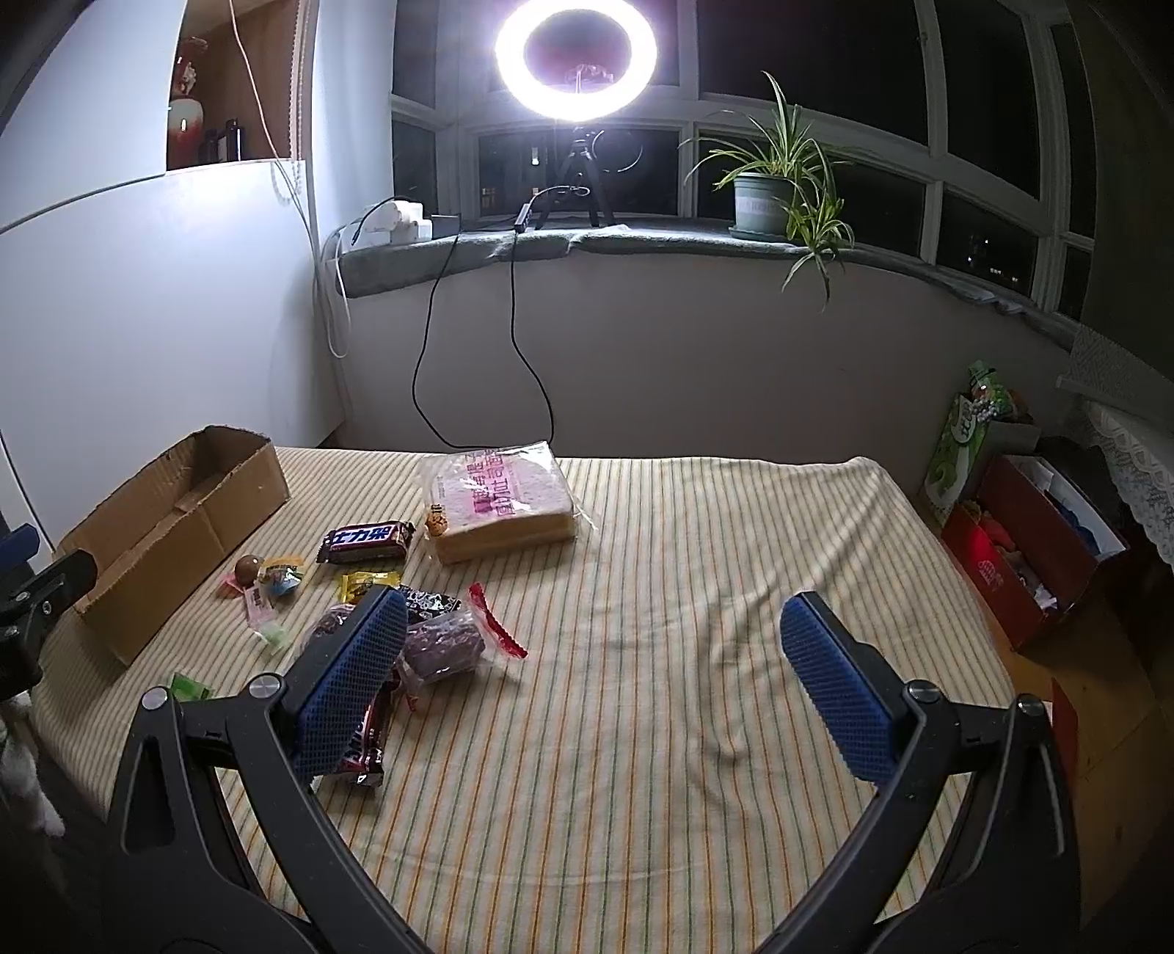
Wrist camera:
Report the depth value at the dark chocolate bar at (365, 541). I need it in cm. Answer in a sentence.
Along the camera's viewing axis, the dark chocolate bar at (365, 541) is 30.4 cm out.

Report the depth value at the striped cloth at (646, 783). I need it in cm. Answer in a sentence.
Along the camera's viewing axis, the striped cloth at (646, 783) is 17.8 cm out.

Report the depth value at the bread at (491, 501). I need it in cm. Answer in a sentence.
Along the camera's viewing axis, the bread at (491, 501) is 32.4 cm out.

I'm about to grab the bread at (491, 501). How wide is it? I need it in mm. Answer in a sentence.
The physical width of the bread at (491, 501) comes out to 107 mm.

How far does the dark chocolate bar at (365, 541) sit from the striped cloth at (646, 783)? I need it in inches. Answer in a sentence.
The estimated distance from the dark chocolate bar at (365, 541) to the striped cloth at (646, 783) is 9.9 in.

